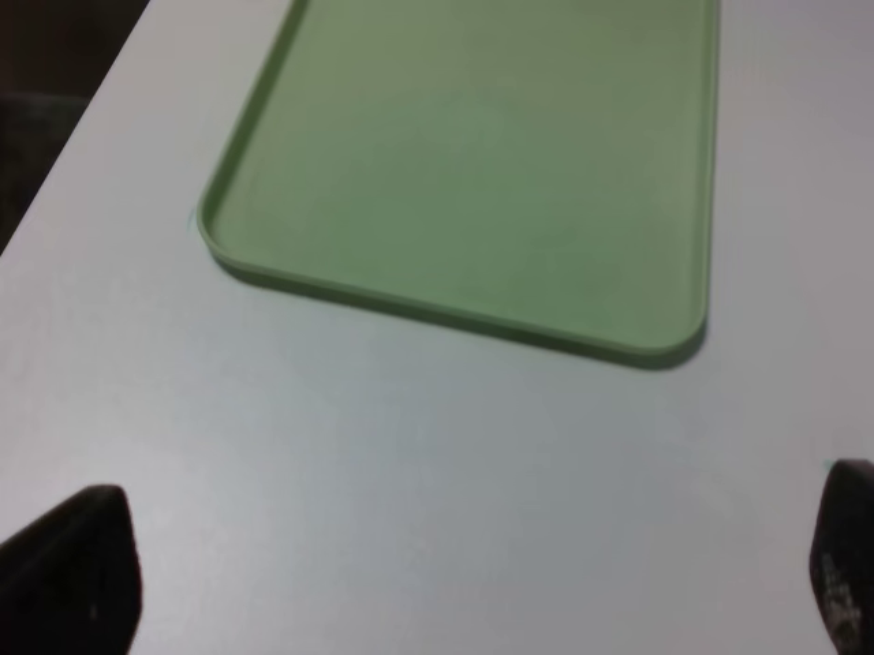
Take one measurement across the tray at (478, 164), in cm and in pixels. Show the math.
Actual size ≈ 26.3 cm
Opposite edges: (219, 164), (710, 183)
Size in pixels = √((710 - 219)² + (183 - 164)²) = 491 px
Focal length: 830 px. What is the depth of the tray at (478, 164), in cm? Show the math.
Distance from the camera = focal length · actual size / size in pixels = 830 · 26.3 / 491 = 44.5 cm
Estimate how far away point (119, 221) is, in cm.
42.9
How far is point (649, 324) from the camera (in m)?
0.409
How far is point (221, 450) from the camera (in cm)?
36.8
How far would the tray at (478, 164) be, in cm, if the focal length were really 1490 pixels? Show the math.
Distance from the camera = focal length · actual size / size in pixels = 1490 · 26.3 / 491 = 79.8 cm
